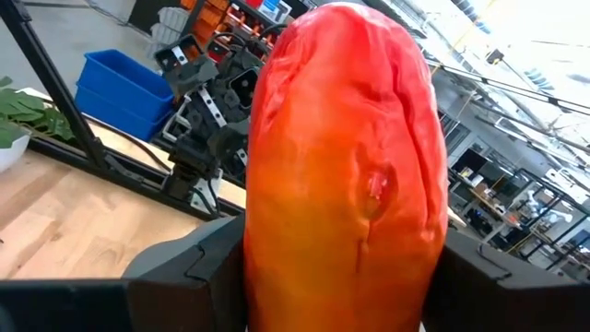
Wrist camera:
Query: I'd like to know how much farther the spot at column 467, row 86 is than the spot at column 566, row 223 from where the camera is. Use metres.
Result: Around 0.98 meters.
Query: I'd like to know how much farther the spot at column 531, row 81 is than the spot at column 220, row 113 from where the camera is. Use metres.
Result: Around 4.13 meters.
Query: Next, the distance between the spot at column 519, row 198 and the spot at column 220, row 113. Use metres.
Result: Around 5.32 meters.
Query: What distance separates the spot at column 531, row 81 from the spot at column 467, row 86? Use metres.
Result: Around 0.85 meters.
